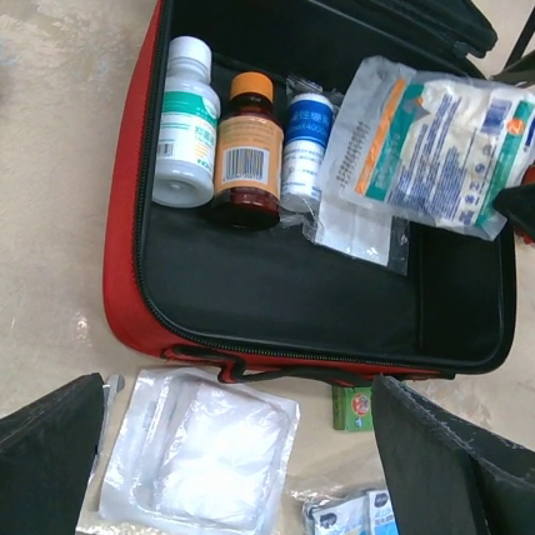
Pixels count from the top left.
The image puts the small bottle located at <250, 134> at a depth of 29.6 cm.
The image puts the white bottle located at <189, 118> at a depth of 27.7 cm.
The small bottle located at <250, 134> is roughly 4.0 cm across.
At its longest, the small bottle located at <250, 134> measures roughly 10.0 cm.
